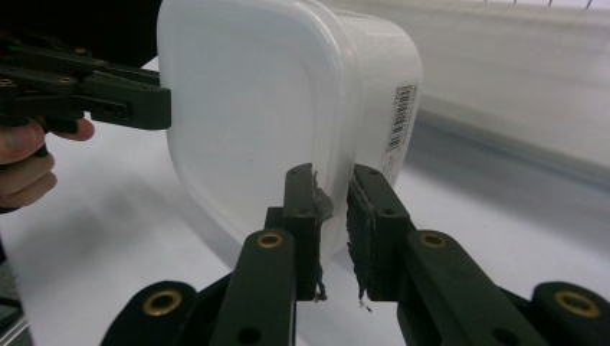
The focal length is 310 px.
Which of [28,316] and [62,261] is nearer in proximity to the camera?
[28,316]

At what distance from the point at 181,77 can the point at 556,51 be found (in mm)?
266

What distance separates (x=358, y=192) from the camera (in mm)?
92

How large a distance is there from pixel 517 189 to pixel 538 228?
0.026 meters

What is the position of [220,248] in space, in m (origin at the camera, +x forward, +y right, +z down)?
(0.226, -0.060, 0.055)

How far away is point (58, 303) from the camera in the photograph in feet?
0.769

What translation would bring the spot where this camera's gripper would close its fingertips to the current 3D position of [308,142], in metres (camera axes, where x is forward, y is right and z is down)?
(0.001, -0.007, -0.018)

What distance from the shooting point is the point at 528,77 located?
0.223 meters

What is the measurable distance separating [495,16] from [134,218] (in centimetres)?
36.5

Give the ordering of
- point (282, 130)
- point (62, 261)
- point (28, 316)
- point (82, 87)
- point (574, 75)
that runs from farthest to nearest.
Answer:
1. point (62, 261)
2. point (28, 316)
3. point (574, 75)
4. point (82, 87)
5. point (282, 130)

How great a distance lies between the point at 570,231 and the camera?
0.551ft

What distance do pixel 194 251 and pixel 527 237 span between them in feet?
0.701

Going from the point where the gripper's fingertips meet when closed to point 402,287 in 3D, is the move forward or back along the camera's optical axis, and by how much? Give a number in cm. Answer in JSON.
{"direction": "back", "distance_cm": 3.8}

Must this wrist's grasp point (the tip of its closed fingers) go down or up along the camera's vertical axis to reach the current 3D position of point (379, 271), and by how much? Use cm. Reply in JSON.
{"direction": "down", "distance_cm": 1.8}

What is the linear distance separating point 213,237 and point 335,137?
0.168m

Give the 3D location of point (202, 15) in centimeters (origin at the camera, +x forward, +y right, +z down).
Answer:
(14.0, -4.6, -7.1)

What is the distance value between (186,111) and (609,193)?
0.792 feet

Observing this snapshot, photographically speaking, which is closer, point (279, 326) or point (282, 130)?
point (279, 326)

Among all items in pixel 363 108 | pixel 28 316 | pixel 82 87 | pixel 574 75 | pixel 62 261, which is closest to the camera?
pixel 363 108

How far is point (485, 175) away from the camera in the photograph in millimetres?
201

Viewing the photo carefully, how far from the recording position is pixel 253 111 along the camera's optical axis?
0.463 ft

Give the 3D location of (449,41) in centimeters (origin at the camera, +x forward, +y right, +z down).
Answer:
(27.4, 12.8, -11.6)

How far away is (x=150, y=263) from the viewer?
235 millimetres

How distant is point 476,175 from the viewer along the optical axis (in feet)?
0.666

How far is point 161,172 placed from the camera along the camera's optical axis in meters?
0.294

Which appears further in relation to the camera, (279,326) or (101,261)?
(101,261)

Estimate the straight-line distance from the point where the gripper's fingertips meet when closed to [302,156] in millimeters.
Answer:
17
